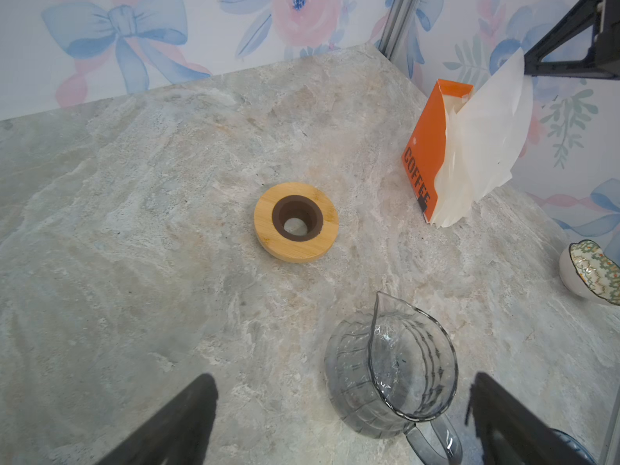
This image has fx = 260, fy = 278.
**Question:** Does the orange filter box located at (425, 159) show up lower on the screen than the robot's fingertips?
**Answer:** No

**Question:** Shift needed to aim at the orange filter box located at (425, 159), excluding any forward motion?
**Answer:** Right: 12.2 cm; up: 0.9 cm

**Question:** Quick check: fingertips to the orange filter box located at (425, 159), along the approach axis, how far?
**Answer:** Around 32.6 cm

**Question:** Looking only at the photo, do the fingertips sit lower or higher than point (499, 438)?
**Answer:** Higher

